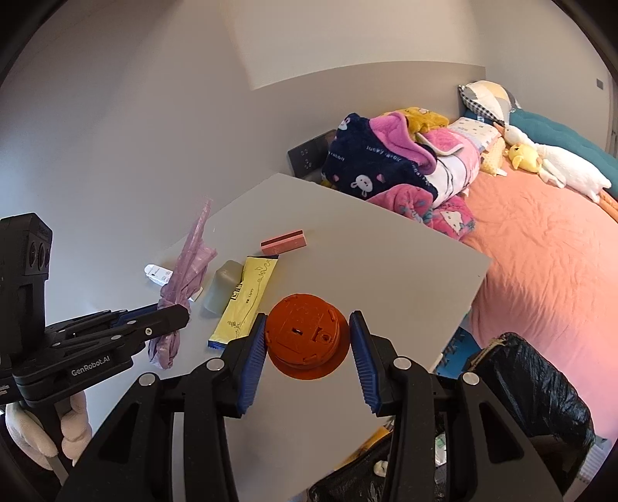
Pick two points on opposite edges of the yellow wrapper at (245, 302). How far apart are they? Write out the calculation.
True span: about 3.5 cm
Edges: (231, 296), (257, 308)
Span in the image = sqrt((257 - 231)^2 + (308 - 296)^2) = 29 px
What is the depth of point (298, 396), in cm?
20.5
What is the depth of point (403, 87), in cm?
68.7
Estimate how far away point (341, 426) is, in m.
0.176
